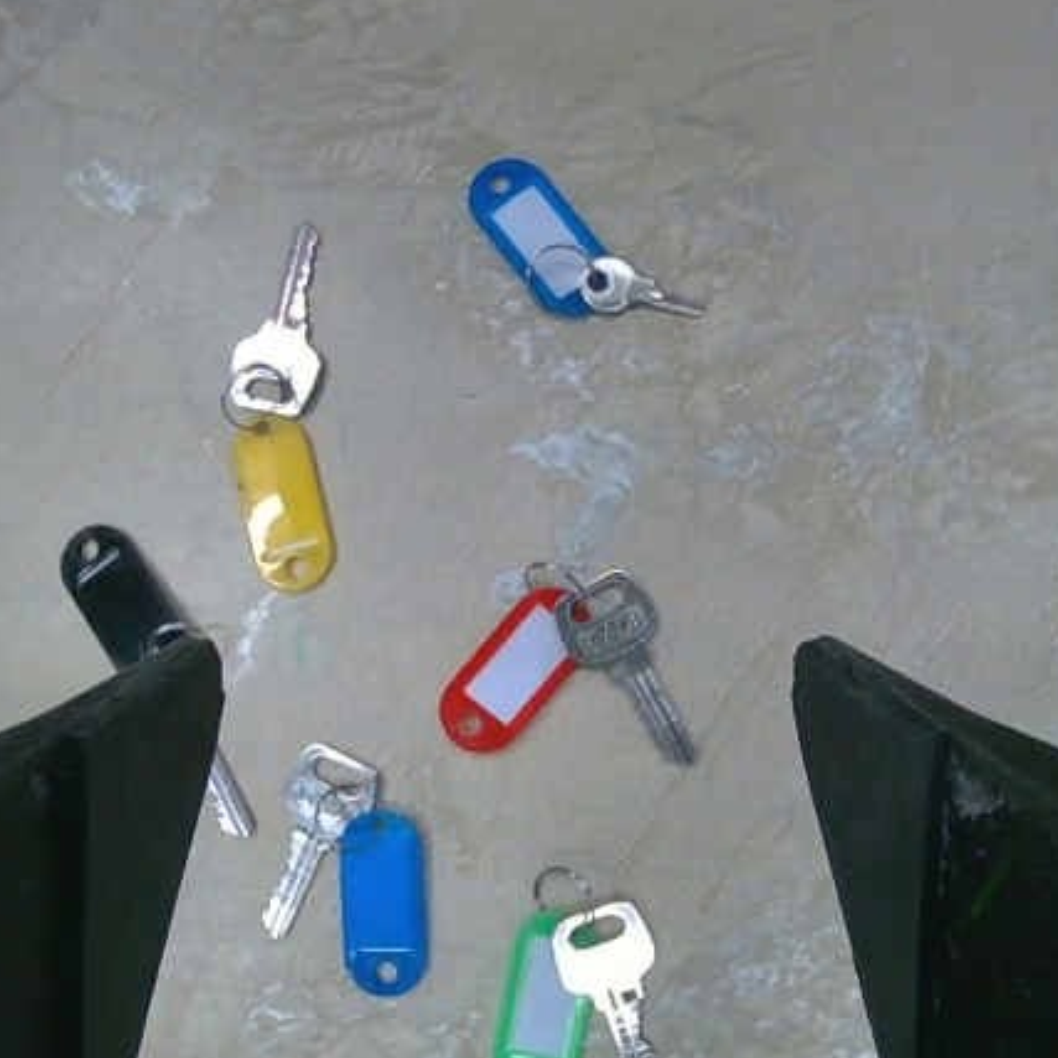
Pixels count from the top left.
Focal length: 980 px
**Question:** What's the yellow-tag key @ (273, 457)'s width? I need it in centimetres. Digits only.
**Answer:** 2.2

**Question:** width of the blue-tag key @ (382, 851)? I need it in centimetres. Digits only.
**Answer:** 2.2

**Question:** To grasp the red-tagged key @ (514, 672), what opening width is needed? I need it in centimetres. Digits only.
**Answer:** 2.2

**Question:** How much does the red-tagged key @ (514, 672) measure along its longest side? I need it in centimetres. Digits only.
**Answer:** 4.1

